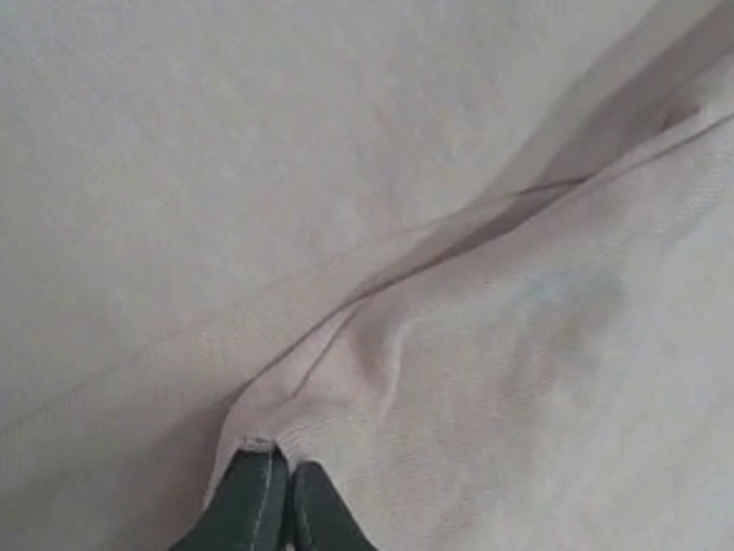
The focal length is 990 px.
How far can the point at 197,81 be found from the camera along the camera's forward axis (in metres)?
0.150

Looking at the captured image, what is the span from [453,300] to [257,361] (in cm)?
3.7

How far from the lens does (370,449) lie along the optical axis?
7.01 inches

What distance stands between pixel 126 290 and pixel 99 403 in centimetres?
1.9

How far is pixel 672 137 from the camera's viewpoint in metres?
0.189

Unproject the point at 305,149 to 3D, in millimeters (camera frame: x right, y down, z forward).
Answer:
(-10, -20, 160)

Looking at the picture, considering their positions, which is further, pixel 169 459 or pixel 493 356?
pixel 493 356

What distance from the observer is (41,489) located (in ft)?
0.506

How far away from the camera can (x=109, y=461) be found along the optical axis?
0.520 ft

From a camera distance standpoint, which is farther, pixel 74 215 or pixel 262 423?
pixel 262 423

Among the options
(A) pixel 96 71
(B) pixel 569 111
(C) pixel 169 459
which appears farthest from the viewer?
(B) pixel 569 111

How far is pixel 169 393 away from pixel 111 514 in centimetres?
2.3

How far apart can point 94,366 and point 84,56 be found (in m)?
0.047

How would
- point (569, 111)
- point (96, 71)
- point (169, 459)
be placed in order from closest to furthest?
point (96, 71)
point (169, 459)
point (569, 111)

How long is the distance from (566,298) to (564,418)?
24mm

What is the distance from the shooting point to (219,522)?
110 millimetres

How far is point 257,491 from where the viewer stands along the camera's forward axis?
0.399ft

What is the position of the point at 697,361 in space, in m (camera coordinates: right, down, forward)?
(0.069, 0.018, 0.210)

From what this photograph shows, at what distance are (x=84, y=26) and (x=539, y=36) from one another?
0.255ft

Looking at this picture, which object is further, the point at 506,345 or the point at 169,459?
the point at 506,345

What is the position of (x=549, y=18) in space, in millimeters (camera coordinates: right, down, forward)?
(31, -43, 175)

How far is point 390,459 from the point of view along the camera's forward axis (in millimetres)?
180

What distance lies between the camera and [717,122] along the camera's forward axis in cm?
19.3
